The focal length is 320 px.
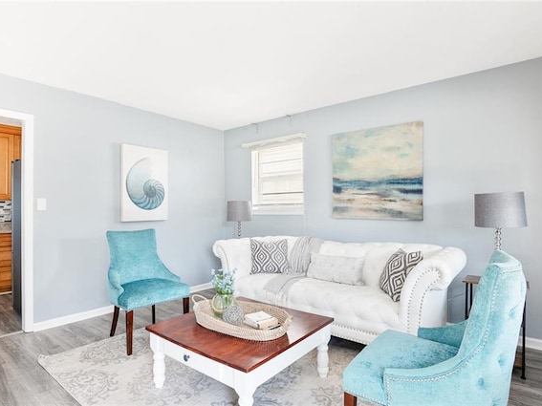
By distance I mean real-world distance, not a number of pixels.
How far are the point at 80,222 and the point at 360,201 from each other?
3.18 meters

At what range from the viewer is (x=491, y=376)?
1311mm

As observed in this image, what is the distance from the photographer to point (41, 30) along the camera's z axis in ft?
7.66

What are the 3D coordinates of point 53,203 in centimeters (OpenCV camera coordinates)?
(-229, 1, 340)

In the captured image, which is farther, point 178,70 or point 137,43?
point 178,70

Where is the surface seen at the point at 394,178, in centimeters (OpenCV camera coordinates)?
(134, -27, 352)

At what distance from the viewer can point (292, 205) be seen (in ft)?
14.7

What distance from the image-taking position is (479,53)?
2690mm

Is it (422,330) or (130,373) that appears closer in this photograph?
(422,330)

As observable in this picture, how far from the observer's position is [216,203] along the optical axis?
518 centimetres

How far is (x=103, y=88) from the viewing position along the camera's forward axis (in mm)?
3466

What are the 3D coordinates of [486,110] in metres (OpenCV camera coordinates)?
(2.01, -0.87, 3.03)

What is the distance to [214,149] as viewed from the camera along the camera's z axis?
5.18m

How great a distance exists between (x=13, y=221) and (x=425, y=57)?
465 centimetres

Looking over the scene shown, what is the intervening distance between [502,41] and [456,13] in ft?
2.18

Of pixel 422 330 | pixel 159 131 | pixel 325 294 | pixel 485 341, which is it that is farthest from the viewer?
pixel 159 131

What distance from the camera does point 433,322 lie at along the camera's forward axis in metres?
2.50

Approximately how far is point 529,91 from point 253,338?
3089 millimetres

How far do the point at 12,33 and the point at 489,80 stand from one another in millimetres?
3985

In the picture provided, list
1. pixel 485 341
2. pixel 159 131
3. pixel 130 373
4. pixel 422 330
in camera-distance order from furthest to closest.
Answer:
pixel 159 131
pixel 130 373
pixel 422 330
pixel 485 341

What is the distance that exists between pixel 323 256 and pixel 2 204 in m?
4.98

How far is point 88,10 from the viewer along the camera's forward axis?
211 cm

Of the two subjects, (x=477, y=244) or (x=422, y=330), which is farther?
(x=477, y=244)
